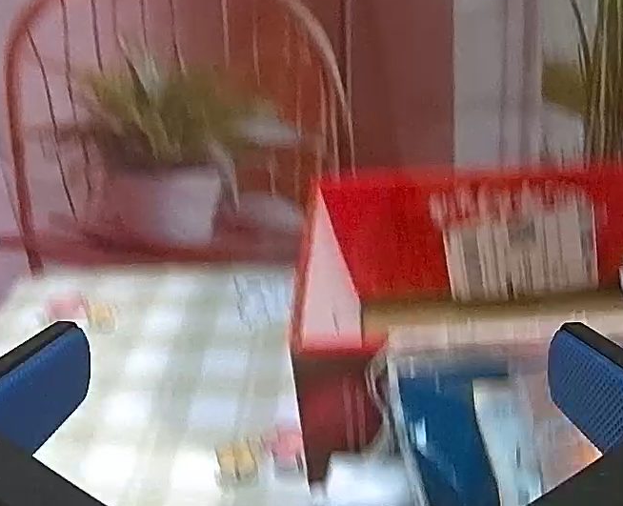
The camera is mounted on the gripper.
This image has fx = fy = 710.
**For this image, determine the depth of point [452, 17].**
About 66.0 cm

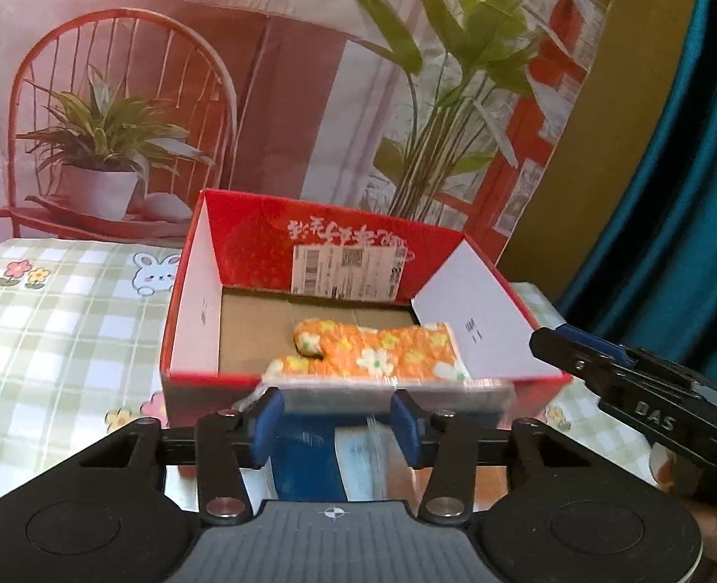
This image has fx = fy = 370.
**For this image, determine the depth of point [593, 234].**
About 69.4 cm

